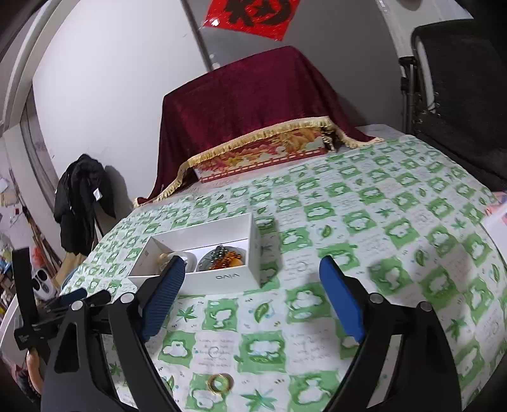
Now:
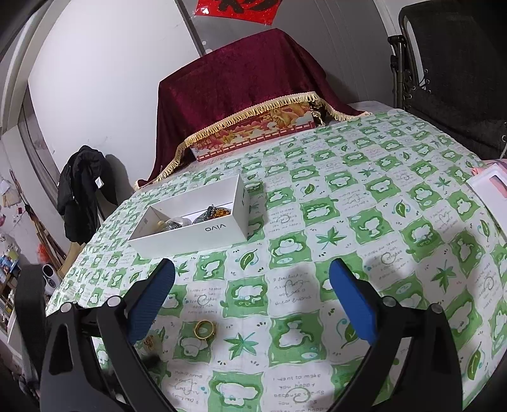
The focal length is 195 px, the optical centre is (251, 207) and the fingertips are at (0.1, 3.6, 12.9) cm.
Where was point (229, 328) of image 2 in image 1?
[245, 383]
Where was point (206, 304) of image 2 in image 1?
[218, 357]
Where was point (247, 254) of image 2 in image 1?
[261, 305]
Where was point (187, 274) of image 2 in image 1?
[195, 320]
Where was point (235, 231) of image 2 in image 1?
[248, 279]
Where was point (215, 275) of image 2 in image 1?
[227, 326]
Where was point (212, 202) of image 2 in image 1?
[221, 241]
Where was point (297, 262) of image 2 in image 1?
[316, 318]
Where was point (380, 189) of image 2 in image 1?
[399, 234]
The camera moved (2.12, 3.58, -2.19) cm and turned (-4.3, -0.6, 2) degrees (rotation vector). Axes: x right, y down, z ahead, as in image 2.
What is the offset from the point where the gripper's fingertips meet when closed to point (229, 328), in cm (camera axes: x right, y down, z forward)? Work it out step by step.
Same point in image 1: (245, 383)
Lens distortion: too large to triangulate
Estimated depth ≈ 15.0 cm
Right of the camera ≈ -2.0 cm
Down from the camera ≈ 10.9 cm
From the fingertips = (right, down, depth) - fingertips = (-2.0, 10.9, 15.0) - (0.1, 3.6, 12.9) = (-2.1, 7.3, 2.1) cm
Between the fingers? no
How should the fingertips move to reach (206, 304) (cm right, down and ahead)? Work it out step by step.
Same point in image 1: (218, 357)
Lens distortion: too large to triangulate
Estimated depth ≈ 17.9 cm
Right of the camera ≈ -4.7 cm
Down from the camera ≈ 10.0 cm
From the fingertips = (right, down, depth) - fingertips = (-4.7, 10.0, 17.9) - (0.1, 3.6, 12.9) = (-4.8, 6.4, 5.0) cm
Between the fingers? no
